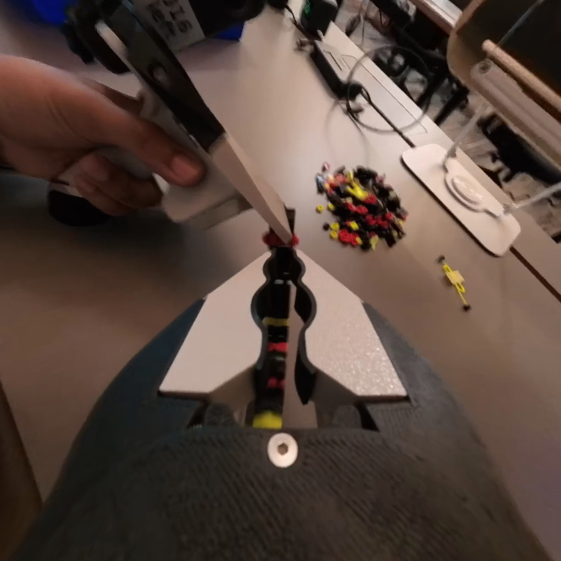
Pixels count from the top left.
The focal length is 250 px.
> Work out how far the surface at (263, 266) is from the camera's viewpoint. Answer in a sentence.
The surface at (263, 266) sits about 4.6 inches away.
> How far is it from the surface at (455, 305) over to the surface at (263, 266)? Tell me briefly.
~11.2 inches
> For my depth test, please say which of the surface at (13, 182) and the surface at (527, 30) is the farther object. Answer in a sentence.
The surface at (527, 30) is further.
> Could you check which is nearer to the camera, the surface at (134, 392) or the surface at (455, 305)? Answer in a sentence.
It's the surface at (134, 392).
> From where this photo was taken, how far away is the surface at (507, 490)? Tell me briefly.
Estimated at 7.5 inches.
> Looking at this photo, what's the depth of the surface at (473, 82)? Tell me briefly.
Looks like 12.2 inches.
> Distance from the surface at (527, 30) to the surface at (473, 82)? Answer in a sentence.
That's roughly 2.3 inches.
